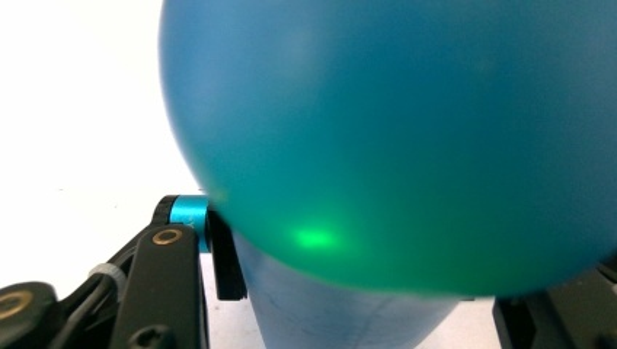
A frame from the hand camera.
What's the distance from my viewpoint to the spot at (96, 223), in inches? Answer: ~7.3 inches
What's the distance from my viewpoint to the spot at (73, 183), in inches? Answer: ~7.9 inches
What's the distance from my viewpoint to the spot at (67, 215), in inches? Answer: ~7.4 inches
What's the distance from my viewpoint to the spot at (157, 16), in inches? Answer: ~13.0 inches
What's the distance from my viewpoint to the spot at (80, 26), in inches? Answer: ~12.1 inches
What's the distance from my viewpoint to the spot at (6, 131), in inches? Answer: ~8.8 inches
